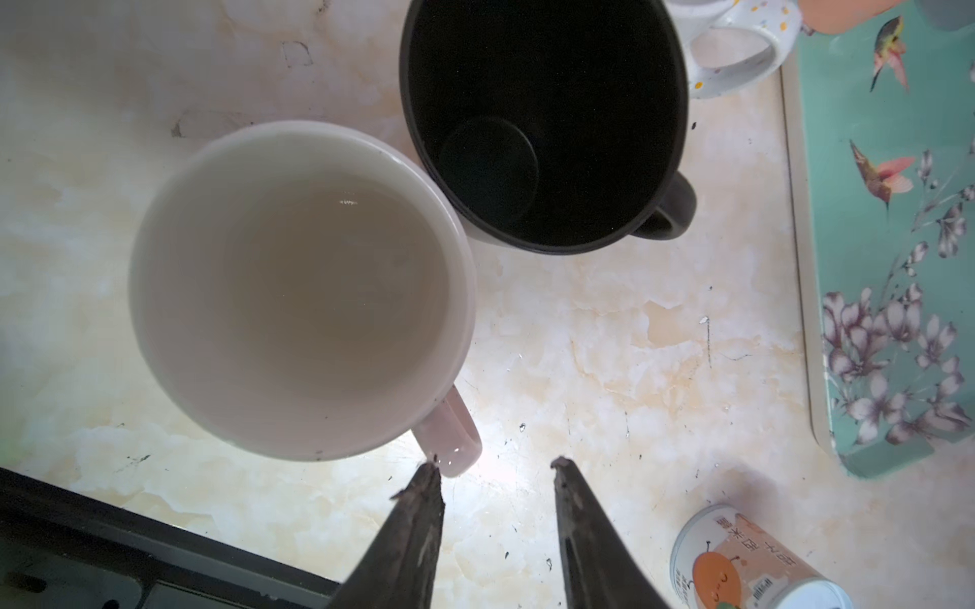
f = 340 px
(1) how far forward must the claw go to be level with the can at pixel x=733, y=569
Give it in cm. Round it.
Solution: 5 cm
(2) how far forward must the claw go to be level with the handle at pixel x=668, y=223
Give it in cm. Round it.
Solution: 7 cm
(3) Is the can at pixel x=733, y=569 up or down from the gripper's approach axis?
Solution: Down
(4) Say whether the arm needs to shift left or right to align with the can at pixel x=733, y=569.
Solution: Right
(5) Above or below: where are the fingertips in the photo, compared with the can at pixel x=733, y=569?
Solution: Above
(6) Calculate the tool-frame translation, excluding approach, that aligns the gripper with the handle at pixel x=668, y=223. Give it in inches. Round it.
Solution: Right 3 in, up 2 in
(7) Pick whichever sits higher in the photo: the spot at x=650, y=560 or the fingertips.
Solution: The fingertips
